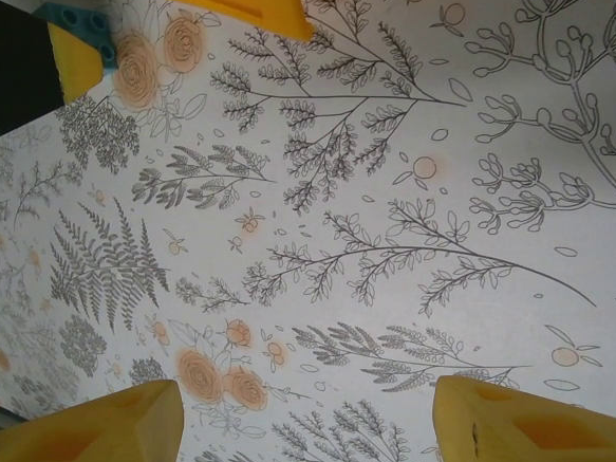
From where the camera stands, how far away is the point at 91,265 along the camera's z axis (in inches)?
12.07

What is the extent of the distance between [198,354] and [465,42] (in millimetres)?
230

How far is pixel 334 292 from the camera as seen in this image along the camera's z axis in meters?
0.202

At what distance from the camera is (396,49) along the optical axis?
15.9 centimetres

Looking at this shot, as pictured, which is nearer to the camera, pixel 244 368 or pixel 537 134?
pixel 537 134

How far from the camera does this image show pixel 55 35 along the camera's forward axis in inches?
7.36

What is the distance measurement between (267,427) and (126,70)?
9.02 inches

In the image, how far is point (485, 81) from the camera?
147 mm

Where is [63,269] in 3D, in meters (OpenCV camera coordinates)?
(-0.198, 0.031, 0.329)

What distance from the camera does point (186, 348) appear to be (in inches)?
10.74

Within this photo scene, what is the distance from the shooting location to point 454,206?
0.163m

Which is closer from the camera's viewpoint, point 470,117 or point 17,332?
point 470,117

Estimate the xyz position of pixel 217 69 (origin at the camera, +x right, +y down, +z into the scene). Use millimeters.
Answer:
(-45, -80, 204)

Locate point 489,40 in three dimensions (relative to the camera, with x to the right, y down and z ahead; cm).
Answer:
(6.3, -6.6, 14.3)

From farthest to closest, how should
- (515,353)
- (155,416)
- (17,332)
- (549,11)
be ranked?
(17,332) > (515,353) > (549,11) > (155,416)

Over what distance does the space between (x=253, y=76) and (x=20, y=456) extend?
6.77 inches

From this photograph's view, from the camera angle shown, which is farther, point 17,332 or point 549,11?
point 17,332

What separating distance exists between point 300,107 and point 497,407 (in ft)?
0.484

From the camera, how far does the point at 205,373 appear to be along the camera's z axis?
270 millimetres

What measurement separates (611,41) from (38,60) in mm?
222

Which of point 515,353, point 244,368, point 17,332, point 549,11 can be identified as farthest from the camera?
point 17,332

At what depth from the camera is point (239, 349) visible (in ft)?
0.810

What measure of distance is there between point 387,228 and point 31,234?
1.030 feet
